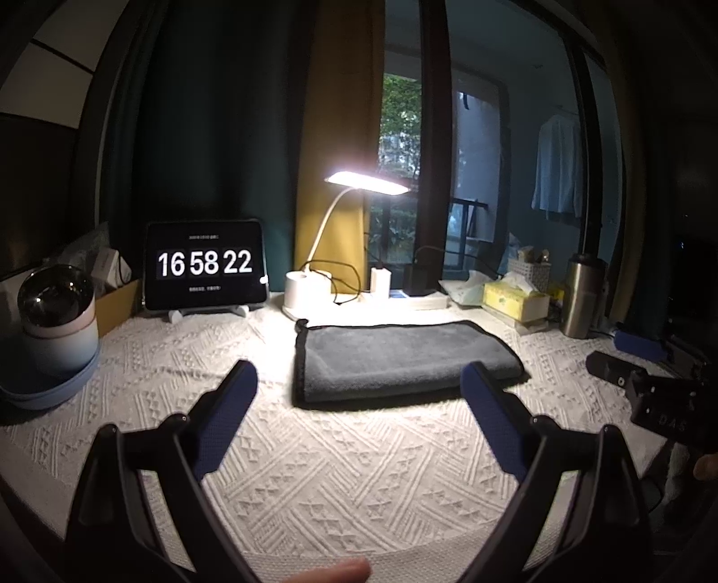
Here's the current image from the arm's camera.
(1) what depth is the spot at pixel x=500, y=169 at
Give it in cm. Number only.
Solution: 205
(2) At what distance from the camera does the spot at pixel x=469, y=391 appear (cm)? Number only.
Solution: 10
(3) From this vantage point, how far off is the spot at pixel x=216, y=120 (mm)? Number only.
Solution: 433
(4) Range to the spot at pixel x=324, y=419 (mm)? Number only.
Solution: 245
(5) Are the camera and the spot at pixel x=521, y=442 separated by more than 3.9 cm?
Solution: yep
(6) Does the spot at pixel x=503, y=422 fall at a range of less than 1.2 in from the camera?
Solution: nope
